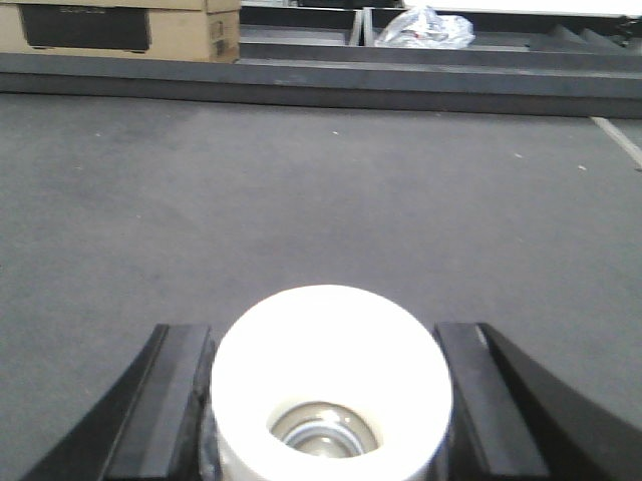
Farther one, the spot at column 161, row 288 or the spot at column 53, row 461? the spot at column 161, row 288
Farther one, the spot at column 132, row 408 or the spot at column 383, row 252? the spot at column 383, row 252
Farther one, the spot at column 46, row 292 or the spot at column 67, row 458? the spot at column 46, row 292
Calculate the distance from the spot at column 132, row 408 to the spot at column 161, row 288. 480 millimeters
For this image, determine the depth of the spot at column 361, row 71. 909 millimeters
